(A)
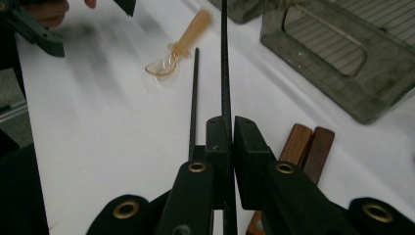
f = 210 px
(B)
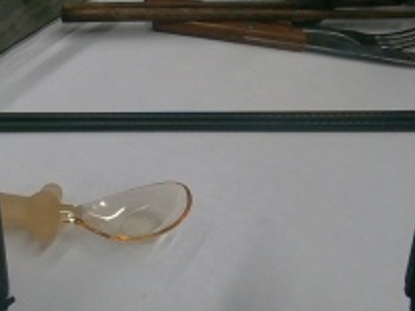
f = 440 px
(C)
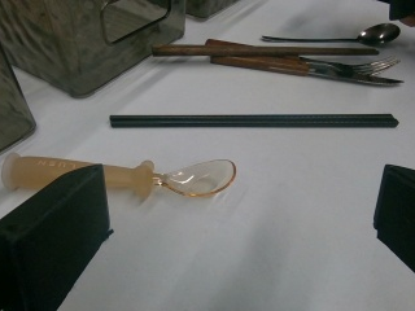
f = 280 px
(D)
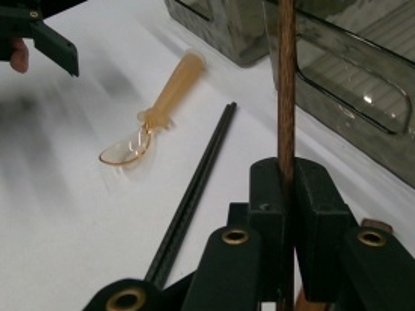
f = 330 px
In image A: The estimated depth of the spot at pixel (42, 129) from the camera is 21.3 cm.
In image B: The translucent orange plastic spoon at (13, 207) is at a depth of 15.2 cm.
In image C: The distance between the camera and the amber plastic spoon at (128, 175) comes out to 16.6 cm.
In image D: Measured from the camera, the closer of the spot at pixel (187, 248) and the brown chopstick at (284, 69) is the brown chopstick at (284, 69).
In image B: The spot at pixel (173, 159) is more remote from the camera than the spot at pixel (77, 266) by 4.7 cm.
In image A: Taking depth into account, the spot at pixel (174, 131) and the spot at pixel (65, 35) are 23.1 cm apart.
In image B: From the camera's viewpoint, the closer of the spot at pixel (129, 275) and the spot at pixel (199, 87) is the spot at pixel (129, 275).
